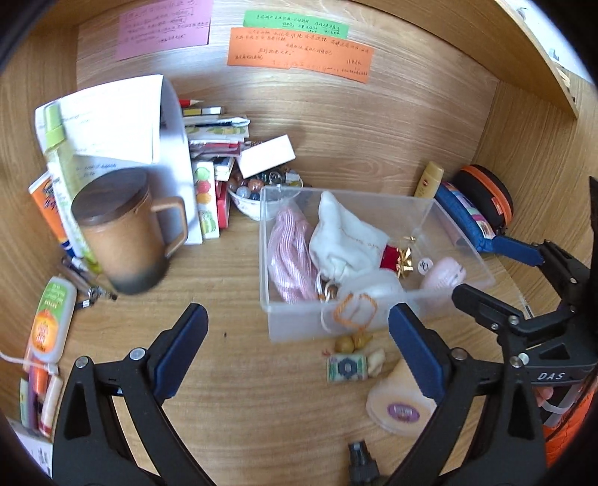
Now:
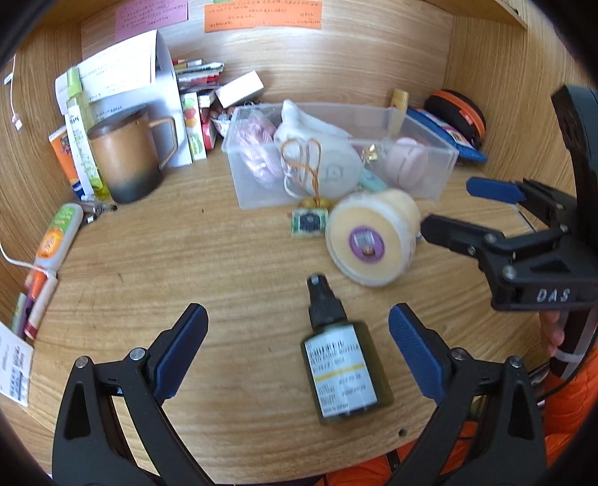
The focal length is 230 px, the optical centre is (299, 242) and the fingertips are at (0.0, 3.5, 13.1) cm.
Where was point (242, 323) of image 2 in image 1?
[286, 468]
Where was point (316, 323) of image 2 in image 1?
[356, 481]
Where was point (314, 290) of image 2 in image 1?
[355, 455]
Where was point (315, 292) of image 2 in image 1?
[356, 456]
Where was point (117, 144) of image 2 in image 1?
[112, 238]
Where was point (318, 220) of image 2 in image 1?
[356, 368]
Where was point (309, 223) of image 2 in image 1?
[347, 372]
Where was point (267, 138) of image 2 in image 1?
[301, 245]
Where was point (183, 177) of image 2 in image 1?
[194, 267]
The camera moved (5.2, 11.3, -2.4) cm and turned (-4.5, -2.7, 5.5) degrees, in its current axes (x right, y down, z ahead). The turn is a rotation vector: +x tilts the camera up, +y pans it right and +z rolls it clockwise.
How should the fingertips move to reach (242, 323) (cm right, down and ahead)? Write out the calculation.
Match in image 1: (286, 468)
Lens distortion: too large to triangulate
Estimated depth ~ 15.2 cm
Right of the camera ~ -4.0 cm
Down from the camera ~ 5.7 cm
From the fingertips = (right, down, depth) - fingertips = (-4.0, 5.7, 15.2) - (0.0, 3.5, 13.1) = (-4.0, 2.2, 2.1) cm
Between the fingers? no
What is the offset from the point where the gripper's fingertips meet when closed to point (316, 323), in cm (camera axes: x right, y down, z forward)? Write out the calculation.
Match in image 1: (356, 481)
Lens distortion: too large to triangulate
Estimated depth ~ 12.7 cm
Right of the camera ~ 1.0 cm
Down from the camera ~ 4.7 cm
From the fingertips = (right, down, depth) - fingertips = (1.0, 4.7, 12.7) - (0.0, 3.5, 13.1) = (1.0, 1.2, -0.4) cm
Between the fingers? maybe
